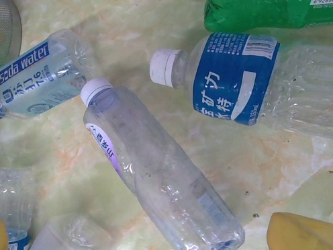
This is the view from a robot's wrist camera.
[request] Relative to the gripper, how far over to the left or right is the blue-labelled bottle seen at <230, 76>? Give it in m.
[reply] Right by 0.063 metres
[request] Give me the range from the camera to the blue-labelled bottle seen at <230, 76>. Give it in m.
[reply] 0.170 metres
